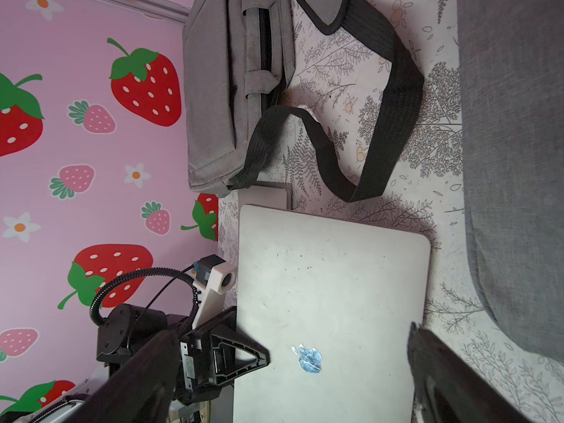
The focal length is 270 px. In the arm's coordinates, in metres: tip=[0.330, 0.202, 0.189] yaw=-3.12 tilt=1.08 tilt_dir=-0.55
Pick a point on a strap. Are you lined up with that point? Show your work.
Strap: pixel (364, 22)
Where the gripper would land if lowered vertically: (488, 285)
Error right in the picture ≈ -0.117 m
Error up in the picture ≈ 0.235 m
Picture right, in the arm's axes = (cos(yaw), sin(yaw)) = (cos(-3.12), sin(-3.12)) = (-1.000, -0.022)
Picture up, in the arm's axes = (-sin(yaw), cos(yaw)) = (0.022, -1.000)
Move = error right · picture right + error up · picture up = -0.117 · (-1.000, -0.022) + 0.235 · (0.022, -1.000) = (0.122, -0.232) m
New position = tip + move = (0.330, 0.202) + (0.122, -0.232) = (0.452, -0.030) m
Length of the move = √(0.122² + (-0.232)²) = 0.262 m
Lined up (within 0.02 m)? 0.262 ≥ 0.02, so no
